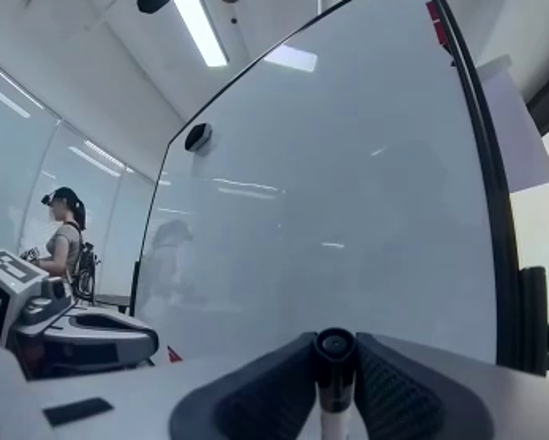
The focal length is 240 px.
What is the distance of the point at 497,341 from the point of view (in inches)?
4.89

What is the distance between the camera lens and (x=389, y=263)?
221 mm

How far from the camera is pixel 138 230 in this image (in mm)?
3270

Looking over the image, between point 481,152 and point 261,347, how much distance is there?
0.38 m

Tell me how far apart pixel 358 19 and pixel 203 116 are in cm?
63.0

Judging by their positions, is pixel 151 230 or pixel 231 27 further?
pixel 231 27

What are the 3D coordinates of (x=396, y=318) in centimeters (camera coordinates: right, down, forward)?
(11.5, 9.9, 20.2)

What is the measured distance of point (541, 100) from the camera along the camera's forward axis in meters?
0.43

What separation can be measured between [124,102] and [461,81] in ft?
11.55

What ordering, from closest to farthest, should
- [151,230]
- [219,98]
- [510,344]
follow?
[510,344] < [219,98] < [151,230]

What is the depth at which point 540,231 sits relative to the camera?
50.2 centimetres

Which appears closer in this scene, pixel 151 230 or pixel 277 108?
pixel 277 108

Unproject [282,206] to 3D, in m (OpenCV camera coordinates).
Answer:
(0.012, -0.021, 0.377)

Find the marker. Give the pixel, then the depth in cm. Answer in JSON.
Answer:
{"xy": [333, 423], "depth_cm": 10.2}

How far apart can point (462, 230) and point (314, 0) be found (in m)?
2.38

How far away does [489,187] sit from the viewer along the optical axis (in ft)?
0.51

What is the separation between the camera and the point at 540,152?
129 millimetres

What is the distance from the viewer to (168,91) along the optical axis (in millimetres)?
3078
